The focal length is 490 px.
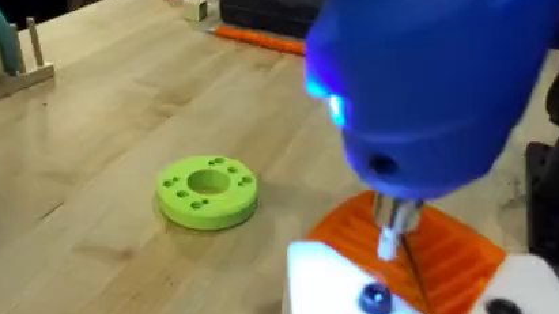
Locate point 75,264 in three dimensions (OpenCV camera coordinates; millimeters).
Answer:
(-153, 80, 363)

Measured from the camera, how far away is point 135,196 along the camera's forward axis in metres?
0.436

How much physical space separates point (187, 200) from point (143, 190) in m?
0.059

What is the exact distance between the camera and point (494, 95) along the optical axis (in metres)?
0.092

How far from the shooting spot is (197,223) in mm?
400

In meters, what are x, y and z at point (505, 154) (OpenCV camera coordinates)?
(0.253, -0.003, 0.564)

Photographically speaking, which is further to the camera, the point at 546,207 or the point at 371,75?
the point at 546,207

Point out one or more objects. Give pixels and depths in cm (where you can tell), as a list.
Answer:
- lime green disc [206, 192]: 44.4 cm
- dark screw [376, 299]

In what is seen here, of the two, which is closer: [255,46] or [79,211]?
[79,211]

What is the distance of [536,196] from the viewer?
0.475 m

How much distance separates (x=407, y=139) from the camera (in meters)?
0.098

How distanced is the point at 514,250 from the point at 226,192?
254mm

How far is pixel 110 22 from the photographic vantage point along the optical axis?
787mm

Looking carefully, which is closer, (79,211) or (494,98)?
(494,98)

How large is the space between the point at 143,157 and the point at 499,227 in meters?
0.344

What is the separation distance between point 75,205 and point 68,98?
0.201 m

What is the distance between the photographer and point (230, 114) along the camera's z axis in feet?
1.895

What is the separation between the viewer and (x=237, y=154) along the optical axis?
1.668 ft
